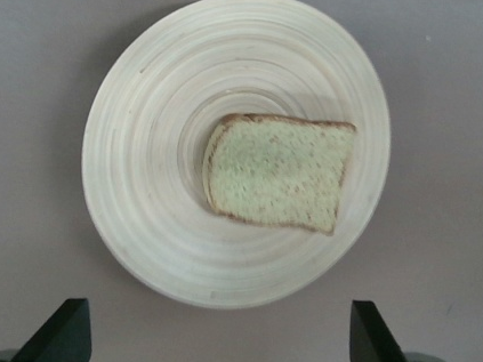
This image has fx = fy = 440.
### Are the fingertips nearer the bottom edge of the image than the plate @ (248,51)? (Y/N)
Y

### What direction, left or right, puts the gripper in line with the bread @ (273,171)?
right

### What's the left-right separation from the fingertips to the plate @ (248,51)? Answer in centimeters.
1.0 cm right

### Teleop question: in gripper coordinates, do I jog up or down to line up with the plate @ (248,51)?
up

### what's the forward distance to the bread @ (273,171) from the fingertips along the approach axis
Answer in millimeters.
about 278 mm

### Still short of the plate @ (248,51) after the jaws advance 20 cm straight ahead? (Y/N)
Y

